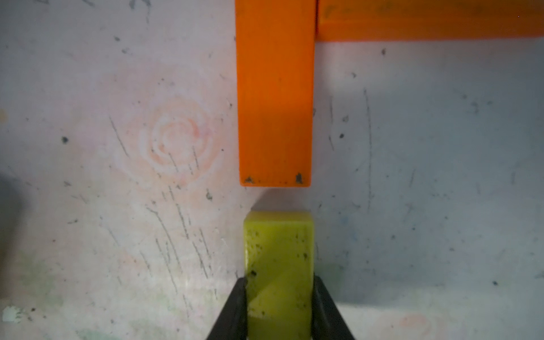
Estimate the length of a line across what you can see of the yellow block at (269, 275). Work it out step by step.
Real size ≈ 2.7 cm
Opposite edges: (246, 275), (313, 275)
Apparent size = 313 - 246 = 67 px
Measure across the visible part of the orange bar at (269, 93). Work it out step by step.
Real size ≈ 2.8 cm
Opposite edges: (237, 93), (312, 93)
Apparent size = 312 - 237 = 75 px
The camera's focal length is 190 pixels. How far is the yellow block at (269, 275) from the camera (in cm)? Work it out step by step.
Depth = focal length * real size / apparent size = 190 * 2.7 / 67 = 7.7 cm
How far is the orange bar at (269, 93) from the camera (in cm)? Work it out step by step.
Depth = focal length * real size / apparent size = 190 * 2.8 / 75 = 7.1 cm
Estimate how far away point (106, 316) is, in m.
0.108
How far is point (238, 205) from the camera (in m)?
0.094
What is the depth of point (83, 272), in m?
0.104
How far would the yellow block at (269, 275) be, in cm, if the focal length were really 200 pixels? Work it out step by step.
Depth = focal length * real size / apparent size = 200 * 2.7 / 67 = 8.1 cm
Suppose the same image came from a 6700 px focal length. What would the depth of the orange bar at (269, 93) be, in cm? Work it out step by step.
Depth = focal length * real size / apparent size = 6700 * 2.8 / 75 = 250.1 cm
